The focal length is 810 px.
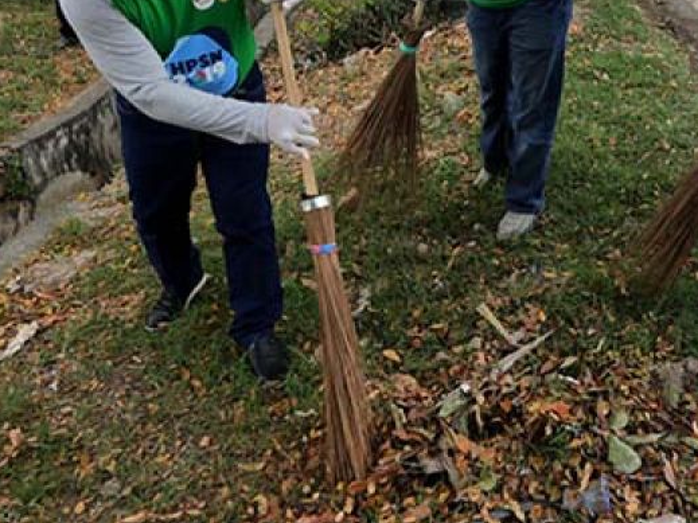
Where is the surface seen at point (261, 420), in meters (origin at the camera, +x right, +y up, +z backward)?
(-0.28, -0.52, -2.75)

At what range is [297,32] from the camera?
24.4 feet

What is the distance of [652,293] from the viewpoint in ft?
9.18

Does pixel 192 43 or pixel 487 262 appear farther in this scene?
pixel 487 262

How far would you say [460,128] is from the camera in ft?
14.6

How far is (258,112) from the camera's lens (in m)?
2.35

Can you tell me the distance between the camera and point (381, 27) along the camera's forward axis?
680 cm

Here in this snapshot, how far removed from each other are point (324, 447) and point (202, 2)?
142cm

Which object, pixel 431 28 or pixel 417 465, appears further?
pixel 431 28

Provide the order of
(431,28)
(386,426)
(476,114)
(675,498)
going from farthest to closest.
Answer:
(431,28), (476,114), (386,426), (675,498)

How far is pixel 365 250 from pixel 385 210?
0.31m

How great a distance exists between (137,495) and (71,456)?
0.35 metres

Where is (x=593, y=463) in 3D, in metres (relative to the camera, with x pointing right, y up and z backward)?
(0.71, -0.57, -2.31)

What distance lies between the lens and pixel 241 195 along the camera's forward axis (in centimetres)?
266

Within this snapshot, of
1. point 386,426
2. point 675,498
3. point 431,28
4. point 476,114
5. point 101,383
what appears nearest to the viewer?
point 675,498

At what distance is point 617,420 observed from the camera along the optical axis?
7.88 feet

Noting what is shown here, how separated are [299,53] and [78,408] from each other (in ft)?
15.4

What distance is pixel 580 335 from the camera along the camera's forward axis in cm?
275

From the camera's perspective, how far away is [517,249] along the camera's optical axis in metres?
3.28

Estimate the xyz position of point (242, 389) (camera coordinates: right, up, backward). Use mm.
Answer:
(-358, -437, -2887)

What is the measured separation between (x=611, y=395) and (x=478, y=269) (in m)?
0.88

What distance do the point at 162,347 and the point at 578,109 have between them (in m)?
2.56

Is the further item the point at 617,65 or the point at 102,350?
the point at 617,65
